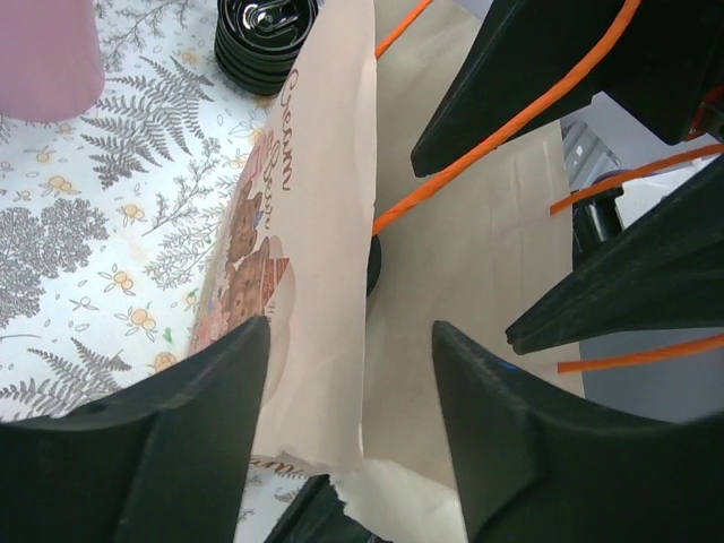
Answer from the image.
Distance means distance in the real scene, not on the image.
distance from pixel 465,437 to pixel 668,261 is roughly 0.062 m
The straight-line distance between pixel 592,216 and pixel 611,382 is 0.259 m.
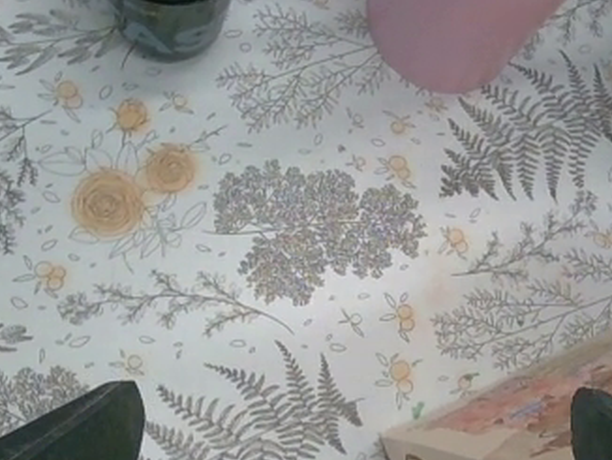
distance from pixel 0,6 to pixel 205,425 is roughly 0.271 m
The straight-line distance between pixel 528,271 and pixel 85,85 is 0.297 m.
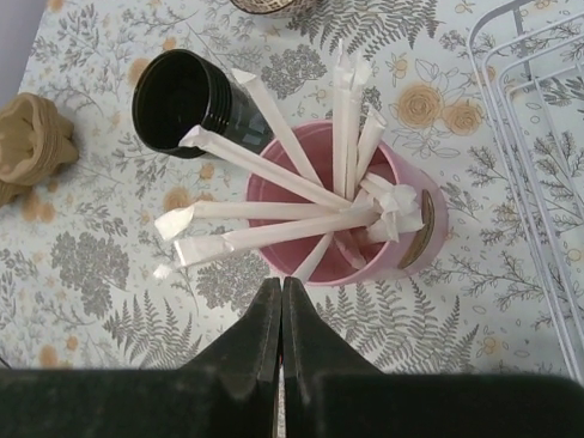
distance from pixel 198,105 to pixel 36,211 is roughly 0.371 m
The straight-line distance between pixel 101,111 and pixel 533,85 is 0.510 m.
